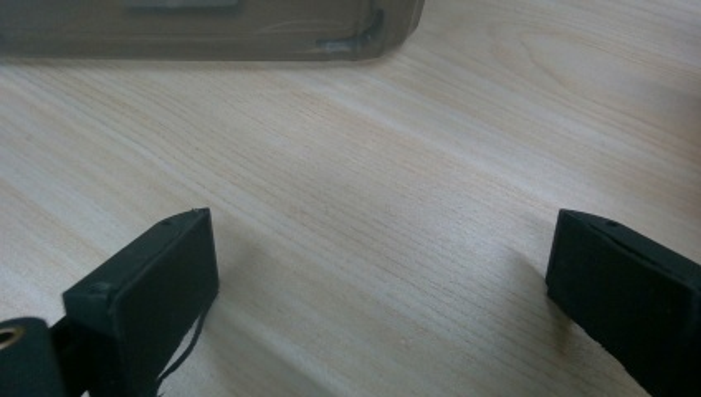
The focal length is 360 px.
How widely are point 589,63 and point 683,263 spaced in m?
0.106

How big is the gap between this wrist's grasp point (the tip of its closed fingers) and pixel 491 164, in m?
0.042

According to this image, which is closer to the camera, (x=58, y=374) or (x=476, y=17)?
(x=58, y=374)

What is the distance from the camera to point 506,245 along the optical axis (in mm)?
104

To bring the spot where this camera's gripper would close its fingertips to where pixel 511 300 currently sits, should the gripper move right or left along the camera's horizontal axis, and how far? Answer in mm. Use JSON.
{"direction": "right", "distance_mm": 35}

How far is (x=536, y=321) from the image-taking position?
0.311 feet

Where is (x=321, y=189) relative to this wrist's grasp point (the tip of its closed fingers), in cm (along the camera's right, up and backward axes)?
(-1.8, 0.9, 0.0)

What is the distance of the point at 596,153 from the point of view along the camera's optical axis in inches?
4.70

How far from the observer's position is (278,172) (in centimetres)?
11.6

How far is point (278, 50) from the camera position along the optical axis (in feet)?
0.454

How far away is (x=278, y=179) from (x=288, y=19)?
7.4cm

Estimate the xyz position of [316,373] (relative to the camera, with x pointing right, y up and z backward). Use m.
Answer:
(-0.008, -0.043, -0.089)

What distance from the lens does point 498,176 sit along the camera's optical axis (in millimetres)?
115

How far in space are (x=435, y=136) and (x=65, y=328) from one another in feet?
0.352

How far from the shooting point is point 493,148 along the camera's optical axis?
0.394 feet

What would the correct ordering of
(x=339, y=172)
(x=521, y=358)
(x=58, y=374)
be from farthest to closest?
(x=339, y=172), (x=521, y=358), (x=58, y=374)

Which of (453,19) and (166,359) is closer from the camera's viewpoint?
(166,359)

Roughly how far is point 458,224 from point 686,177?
0.078m

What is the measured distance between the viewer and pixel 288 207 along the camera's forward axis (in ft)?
0.360

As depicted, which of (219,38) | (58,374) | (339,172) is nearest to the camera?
(58,374)

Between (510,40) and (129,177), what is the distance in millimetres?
150

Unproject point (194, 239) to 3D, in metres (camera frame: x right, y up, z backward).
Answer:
(-0.032, -0.008, -0.074)

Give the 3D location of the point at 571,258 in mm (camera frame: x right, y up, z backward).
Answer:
(48, -13, -78)

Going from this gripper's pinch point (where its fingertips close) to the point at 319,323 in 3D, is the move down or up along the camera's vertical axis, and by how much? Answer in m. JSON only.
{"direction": "down", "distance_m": 0.026}

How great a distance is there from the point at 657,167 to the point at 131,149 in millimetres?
174

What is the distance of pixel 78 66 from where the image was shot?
0.450 ft

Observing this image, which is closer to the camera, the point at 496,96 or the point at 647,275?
the point at 647,275
